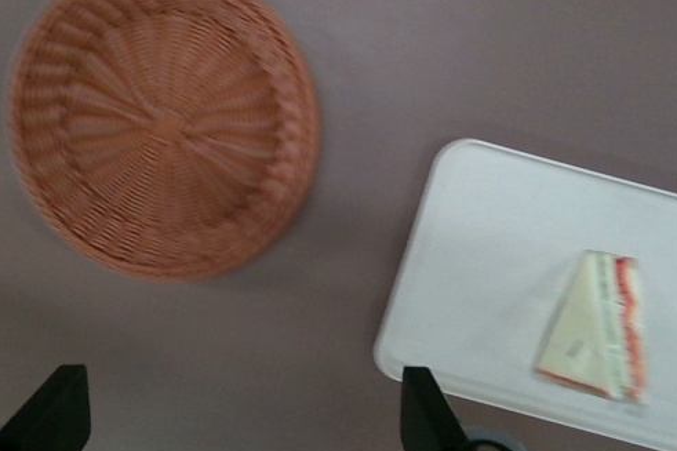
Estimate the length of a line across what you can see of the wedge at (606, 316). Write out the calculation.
True span ≈ 14.8 cm
Opposite edges: (586, 391), (622, 258)
Apparent span = √((622 - 586)² + (391 - 258)²) = 138 px
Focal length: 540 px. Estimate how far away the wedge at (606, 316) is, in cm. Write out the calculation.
Distance from the camera = focal length · true span / apparent span = 540 · 14.8 / 138 = 57.9 cm
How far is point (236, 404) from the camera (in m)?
0.601
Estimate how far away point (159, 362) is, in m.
0.598
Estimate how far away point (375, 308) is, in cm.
56.7
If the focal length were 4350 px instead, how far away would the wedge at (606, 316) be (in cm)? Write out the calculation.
Distance from the camera = focal length · true span / apparent span = 4350 · 14.8 / 138 = 466.5 cm
